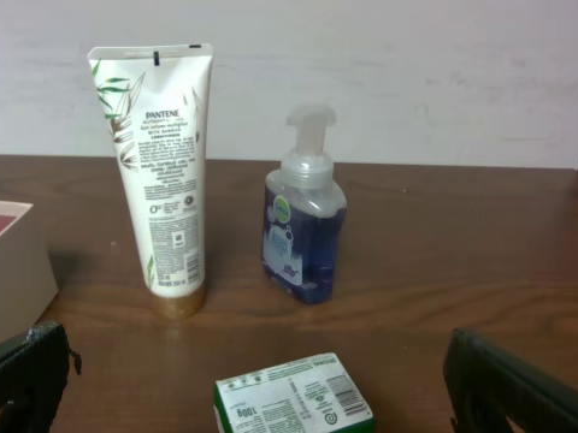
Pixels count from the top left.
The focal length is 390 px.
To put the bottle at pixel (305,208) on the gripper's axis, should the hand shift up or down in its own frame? It's down.
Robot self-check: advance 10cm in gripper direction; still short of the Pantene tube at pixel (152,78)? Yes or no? yes
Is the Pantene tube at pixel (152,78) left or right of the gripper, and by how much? 6cm left or so.
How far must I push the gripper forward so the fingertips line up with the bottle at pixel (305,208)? Still 21cm.
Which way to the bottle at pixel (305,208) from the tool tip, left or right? From what I can see, right.
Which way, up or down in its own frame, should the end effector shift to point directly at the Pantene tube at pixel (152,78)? The gripper should go up.
